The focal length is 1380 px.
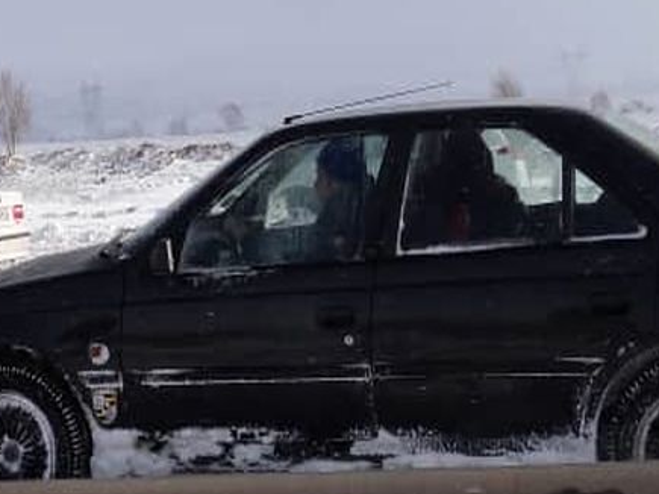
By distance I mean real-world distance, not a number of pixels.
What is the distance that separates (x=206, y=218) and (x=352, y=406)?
964 millimetres

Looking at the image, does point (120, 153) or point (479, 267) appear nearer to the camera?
point (479, 267)

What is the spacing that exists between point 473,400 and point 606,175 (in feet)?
3.24

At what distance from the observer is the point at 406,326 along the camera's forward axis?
17.4ft

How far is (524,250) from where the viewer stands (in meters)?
5.30

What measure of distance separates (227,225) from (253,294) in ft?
1.11

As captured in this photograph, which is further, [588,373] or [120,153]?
[120,153]

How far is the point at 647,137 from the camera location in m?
5.66

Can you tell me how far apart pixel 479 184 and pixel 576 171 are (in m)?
0.37

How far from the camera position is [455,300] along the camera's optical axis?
17.3ft

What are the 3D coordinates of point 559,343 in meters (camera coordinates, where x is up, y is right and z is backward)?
(-0.35, 0.83, -5.20)

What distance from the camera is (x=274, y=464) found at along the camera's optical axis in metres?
5.47

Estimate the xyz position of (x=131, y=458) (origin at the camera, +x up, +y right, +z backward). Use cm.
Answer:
(-85, -80, -559)

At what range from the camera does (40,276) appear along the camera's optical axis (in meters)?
5.85

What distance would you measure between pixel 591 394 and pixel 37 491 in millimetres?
2431

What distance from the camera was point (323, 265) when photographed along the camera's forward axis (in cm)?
543

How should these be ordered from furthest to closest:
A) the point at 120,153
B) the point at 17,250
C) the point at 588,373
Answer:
the point at 120,153
the point at 17,250
the point at 588,373

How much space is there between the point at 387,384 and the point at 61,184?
1553 inches

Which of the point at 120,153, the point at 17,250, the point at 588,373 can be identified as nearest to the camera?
the point at 588,373

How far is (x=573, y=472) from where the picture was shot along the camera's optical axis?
357 cm

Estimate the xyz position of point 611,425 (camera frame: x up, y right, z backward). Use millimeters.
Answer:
(-632, 1002, -5158)

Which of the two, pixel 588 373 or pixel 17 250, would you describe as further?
pixel 17 250

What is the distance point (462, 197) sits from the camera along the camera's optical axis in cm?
542
